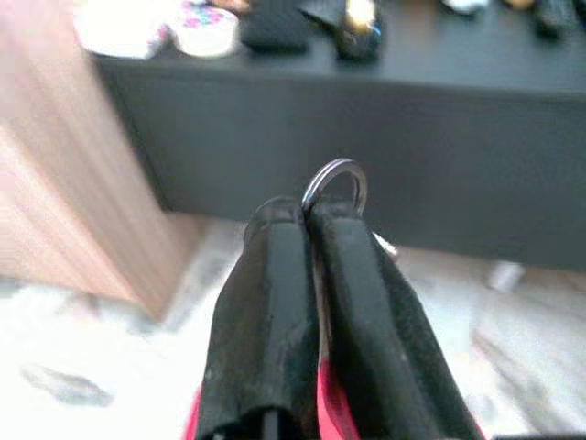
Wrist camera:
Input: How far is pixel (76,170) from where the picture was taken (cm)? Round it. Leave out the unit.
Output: 56
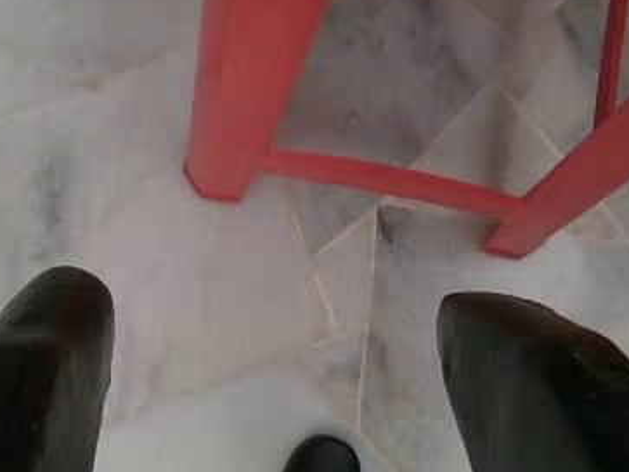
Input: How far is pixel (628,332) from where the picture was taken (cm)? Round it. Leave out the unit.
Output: 70
